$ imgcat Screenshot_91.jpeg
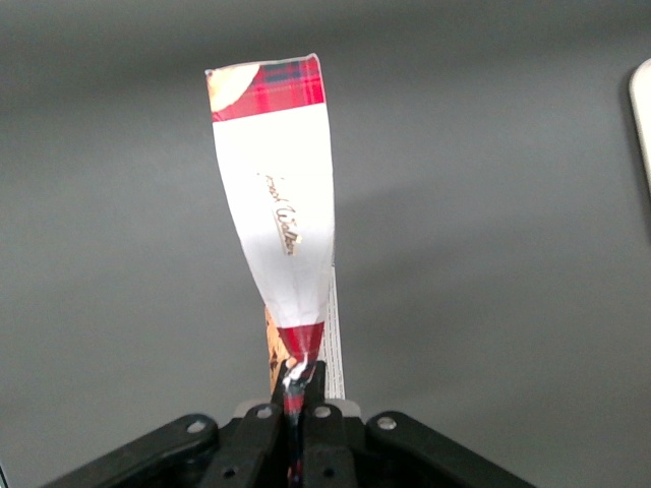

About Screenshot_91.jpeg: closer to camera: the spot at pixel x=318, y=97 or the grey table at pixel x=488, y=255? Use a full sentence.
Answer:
Checking the spot at pixel x=318, y=97 against the grey table at pixel x=488, y=255, the one with less depth is the spot at pixel x=318, y=97.
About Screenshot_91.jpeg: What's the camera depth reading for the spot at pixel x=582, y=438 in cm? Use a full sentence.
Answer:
The camera is separated from the spot at pixel x=582, y=438 by 57.9 centimeters.
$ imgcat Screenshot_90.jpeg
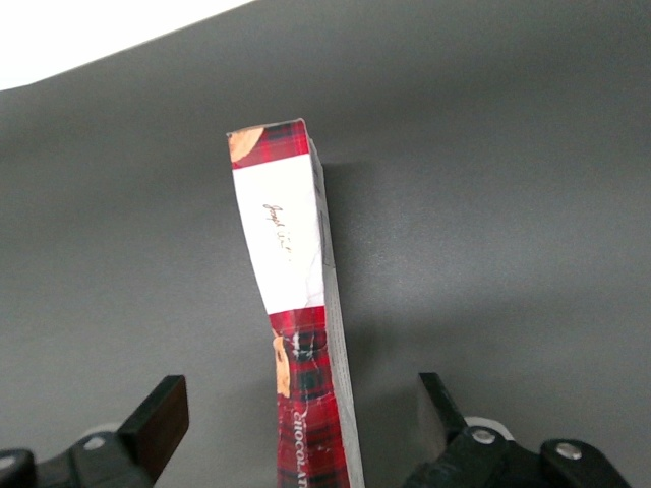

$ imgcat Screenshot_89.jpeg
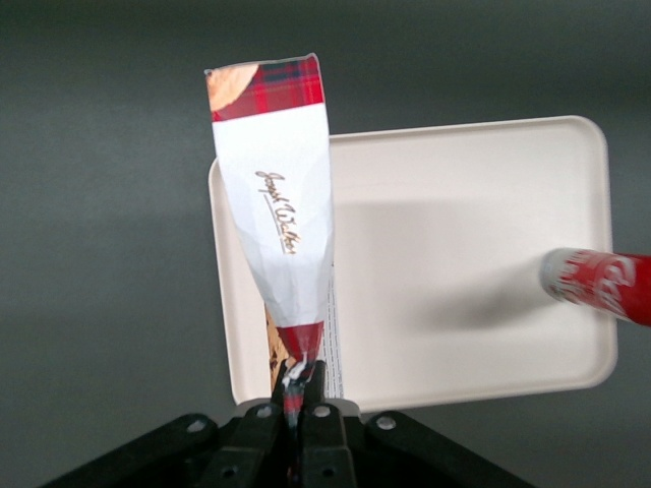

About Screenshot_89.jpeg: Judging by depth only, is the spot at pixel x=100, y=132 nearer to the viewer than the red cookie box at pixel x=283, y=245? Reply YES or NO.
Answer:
NO
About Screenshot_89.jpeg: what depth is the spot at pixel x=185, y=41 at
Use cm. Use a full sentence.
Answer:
The distance from the camera to the spot at pixel x=185, y=41 is 36.7 centimeters.
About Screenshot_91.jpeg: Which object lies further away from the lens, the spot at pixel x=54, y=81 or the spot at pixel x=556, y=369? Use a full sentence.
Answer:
Between the spot at pixel x=556, y=369 and the spot at pixel x=54, y=81, the one that lies farther from the camera is the spot at pixel x=556, y=369.
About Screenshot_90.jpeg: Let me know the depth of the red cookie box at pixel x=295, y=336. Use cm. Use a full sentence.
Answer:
In camera coordinates, the red cookie box at pixel x=295, y=336 has a depth of 18.3 centimeters.
